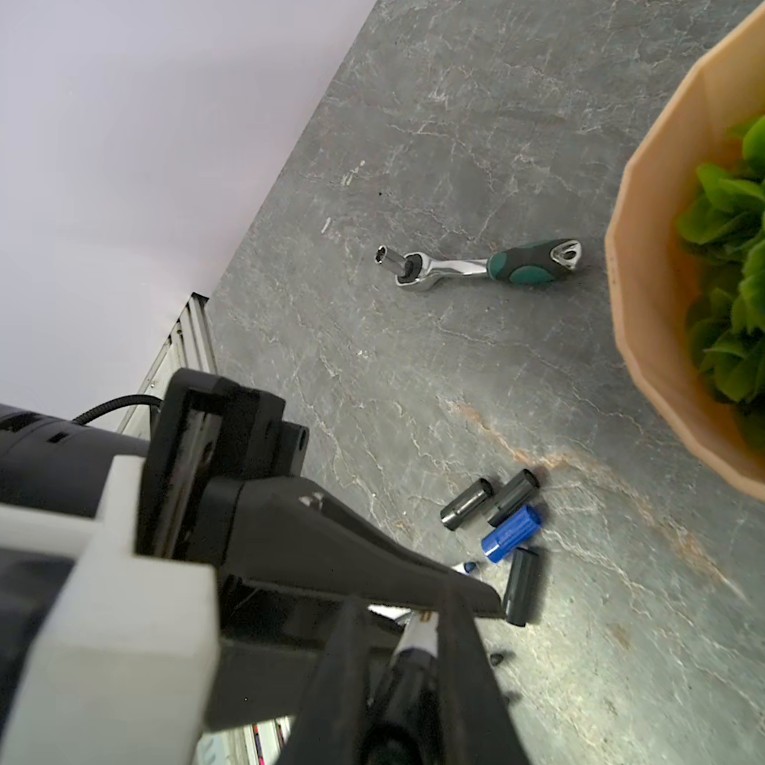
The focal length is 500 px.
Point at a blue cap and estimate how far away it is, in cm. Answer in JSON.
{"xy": [520, 528], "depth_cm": 26.8}
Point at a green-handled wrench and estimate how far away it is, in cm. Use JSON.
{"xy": [530, 265], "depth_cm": 29.9}
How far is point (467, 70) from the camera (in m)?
0.420
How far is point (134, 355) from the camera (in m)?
0.748
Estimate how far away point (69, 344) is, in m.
0.699
